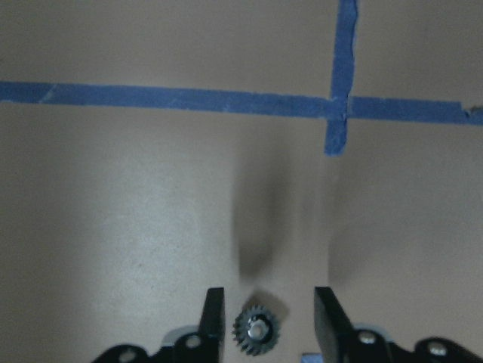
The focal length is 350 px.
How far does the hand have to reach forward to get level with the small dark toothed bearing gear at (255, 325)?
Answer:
That'd be 0.7 inches.
